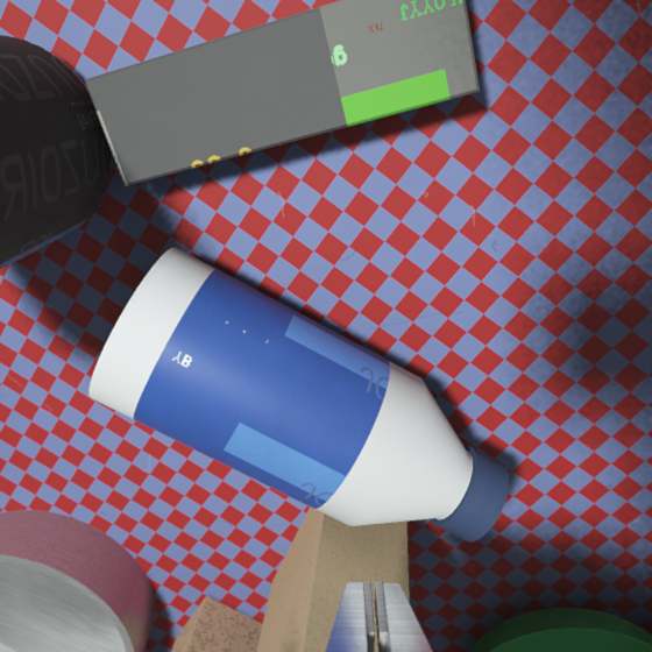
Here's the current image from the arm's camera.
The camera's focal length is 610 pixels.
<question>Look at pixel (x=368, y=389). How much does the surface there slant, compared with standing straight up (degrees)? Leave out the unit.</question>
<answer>28</answer>
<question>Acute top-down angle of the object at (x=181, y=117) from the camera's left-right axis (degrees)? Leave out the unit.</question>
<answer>15</answer>
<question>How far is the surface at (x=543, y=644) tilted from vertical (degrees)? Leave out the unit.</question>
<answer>90</answer>
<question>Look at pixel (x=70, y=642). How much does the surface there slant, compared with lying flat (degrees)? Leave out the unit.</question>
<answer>0</answer>
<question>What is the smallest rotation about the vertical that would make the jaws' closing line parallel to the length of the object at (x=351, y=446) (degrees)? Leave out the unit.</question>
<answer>28</answer>
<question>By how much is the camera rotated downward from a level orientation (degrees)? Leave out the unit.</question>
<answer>66</answer>
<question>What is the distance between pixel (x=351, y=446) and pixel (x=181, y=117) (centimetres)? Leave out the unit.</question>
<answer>11.1</answer>
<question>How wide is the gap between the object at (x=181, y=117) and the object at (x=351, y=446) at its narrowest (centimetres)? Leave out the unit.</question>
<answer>2.2</answer>
